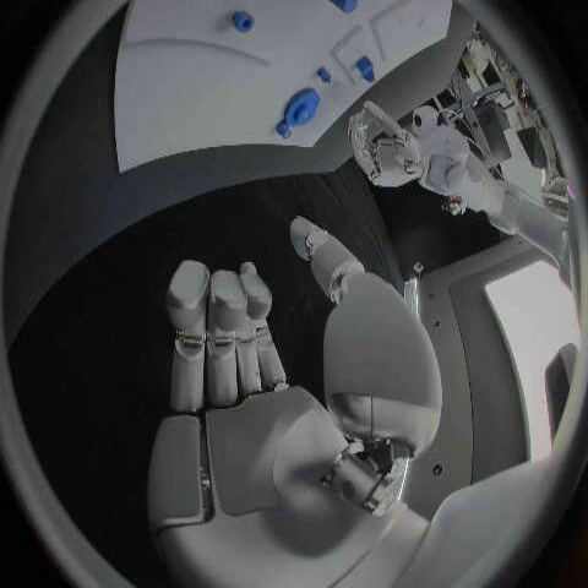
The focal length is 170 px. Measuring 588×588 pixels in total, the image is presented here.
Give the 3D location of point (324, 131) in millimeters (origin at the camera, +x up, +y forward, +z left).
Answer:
(307, 316, -83)

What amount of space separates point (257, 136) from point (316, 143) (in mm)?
231

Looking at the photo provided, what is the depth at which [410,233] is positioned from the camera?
2526 mm

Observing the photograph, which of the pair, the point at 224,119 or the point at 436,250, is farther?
the point at 436,250

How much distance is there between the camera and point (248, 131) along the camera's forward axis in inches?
7.58

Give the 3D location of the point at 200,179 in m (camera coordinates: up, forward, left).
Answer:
(0.147, 0.219, 0.142)

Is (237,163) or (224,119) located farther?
(237,163)

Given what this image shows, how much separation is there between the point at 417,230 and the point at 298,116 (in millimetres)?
3336

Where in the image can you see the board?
(185, 86)

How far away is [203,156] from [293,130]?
17.2 cm

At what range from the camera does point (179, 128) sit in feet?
0.38

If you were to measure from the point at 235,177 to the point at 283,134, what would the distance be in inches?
4.78

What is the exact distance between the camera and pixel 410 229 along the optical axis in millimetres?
2495

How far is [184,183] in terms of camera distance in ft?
0.65

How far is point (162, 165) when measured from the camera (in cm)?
14.2

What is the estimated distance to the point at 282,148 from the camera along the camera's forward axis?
0.989 ft

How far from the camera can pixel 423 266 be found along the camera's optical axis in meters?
2.67
